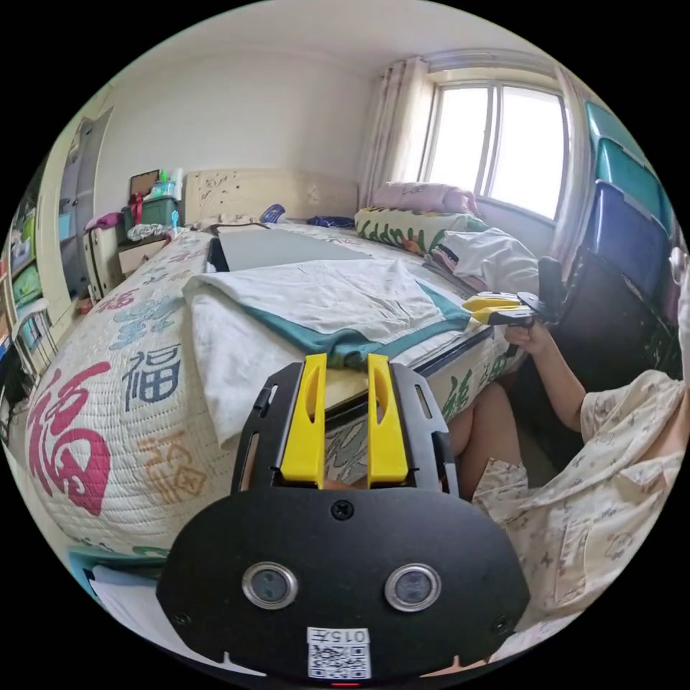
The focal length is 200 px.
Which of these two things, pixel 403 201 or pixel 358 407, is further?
pixel 403 201

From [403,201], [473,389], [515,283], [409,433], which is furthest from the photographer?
[403,201]

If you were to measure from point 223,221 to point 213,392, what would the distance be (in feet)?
7.429

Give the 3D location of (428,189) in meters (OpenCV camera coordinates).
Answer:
(0.615, -1.242, 1.162)

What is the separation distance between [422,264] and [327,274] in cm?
67.7

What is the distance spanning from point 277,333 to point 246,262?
0.413 meters

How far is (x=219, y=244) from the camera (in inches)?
30.65

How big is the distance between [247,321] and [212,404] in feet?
0.474

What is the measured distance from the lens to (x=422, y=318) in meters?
0.338

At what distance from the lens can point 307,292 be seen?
35.9 centimetres

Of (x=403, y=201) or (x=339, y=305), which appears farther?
(x=403, y=201)

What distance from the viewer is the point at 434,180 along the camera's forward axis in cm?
178.1

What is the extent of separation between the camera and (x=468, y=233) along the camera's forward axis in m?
0.756

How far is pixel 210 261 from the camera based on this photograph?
52.1 centimetres

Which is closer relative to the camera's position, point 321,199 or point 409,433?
point 409,433

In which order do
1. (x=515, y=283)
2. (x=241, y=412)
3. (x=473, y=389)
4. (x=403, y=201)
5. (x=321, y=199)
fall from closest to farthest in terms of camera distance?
(x=241, y=412)
(x=473, y=389)
(x=515, y=283)
(x=403, y=201)
(x=321, y=199)

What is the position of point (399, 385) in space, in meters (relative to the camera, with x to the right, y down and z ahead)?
(0.026, 0.016, 0.097)

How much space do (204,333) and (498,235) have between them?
3.517ft

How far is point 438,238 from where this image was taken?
3.577 ft

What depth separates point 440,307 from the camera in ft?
1.289

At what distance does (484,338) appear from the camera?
0.385m

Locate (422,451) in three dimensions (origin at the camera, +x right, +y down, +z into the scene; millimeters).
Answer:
(28, 37, 67)

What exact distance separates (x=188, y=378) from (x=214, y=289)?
224mm
